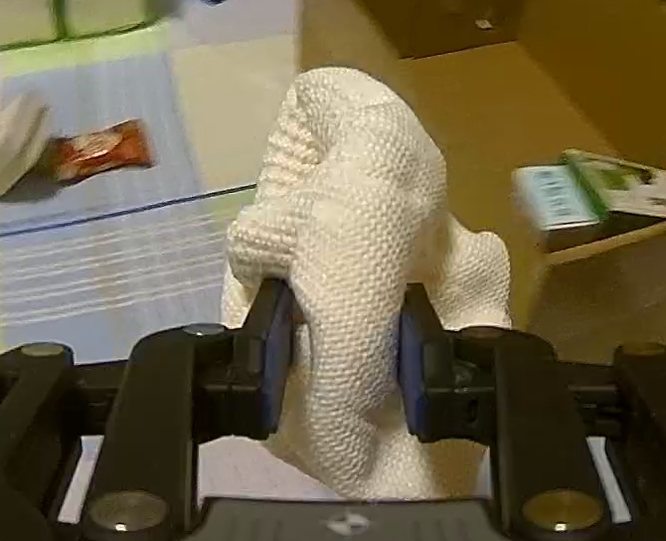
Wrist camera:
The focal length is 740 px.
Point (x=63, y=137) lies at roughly 503 millimeters from the camera.
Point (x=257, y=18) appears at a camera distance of 645 millimeters.
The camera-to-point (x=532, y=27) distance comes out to 614 millimeters.
